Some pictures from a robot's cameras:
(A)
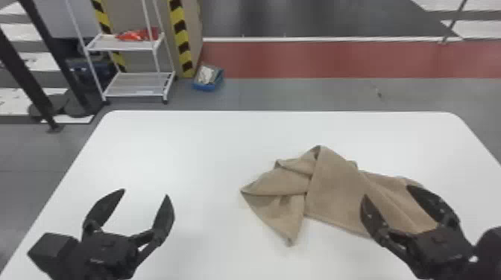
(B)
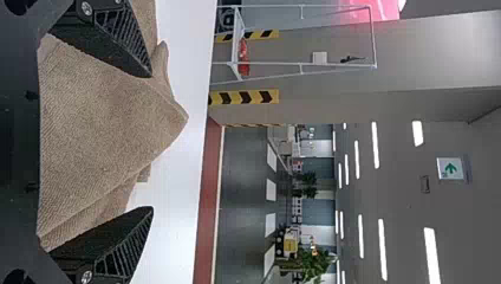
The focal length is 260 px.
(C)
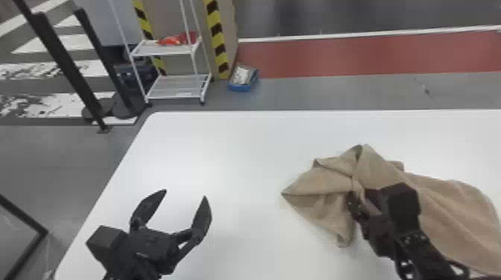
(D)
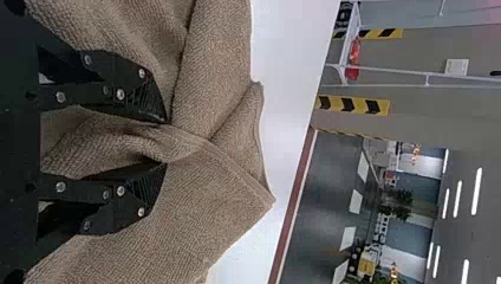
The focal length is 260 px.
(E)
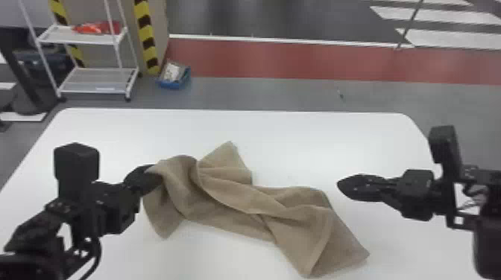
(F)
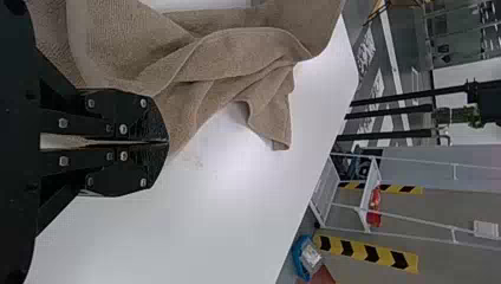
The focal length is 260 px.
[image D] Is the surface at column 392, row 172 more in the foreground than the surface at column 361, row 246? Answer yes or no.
no
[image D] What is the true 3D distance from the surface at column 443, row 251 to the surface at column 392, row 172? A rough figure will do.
about 4.5 meters
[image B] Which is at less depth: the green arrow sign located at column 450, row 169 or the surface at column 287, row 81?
the surface at column 287, row 81
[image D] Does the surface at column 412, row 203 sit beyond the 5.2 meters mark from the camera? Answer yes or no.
yes
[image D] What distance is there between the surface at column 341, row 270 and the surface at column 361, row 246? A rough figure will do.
about 2.9 meters
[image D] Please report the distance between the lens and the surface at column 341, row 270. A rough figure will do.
about 6.6 meters
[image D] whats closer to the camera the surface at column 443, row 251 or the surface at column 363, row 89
the surface at column 363, row 89
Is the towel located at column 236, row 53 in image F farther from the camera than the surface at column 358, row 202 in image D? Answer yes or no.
no
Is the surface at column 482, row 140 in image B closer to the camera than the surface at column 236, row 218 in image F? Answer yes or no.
no
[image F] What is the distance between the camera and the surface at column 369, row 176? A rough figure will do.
about 2.1 meters
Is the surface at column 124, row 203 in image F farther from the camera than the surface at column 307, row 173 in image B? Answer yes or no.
no
